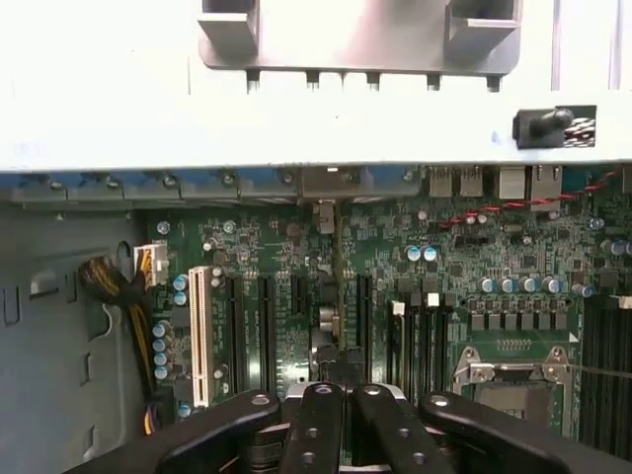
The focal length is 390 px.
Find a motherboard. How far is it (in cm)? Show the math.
Pixel: (455, 288)
Edges: (153, 300), (587, 303)
Apparent size = √((587 - 153)² + (303 - 300)²) = 434 px
True size ≈ 27.4 cm
Distance from the camera = focal length · true size / apparent size = 390 · 27.4 / 434 = 24.6 cm
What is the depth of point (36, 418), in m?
0.158
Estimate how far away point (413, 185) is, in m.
0.134
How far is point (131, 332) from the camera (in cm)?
23.4
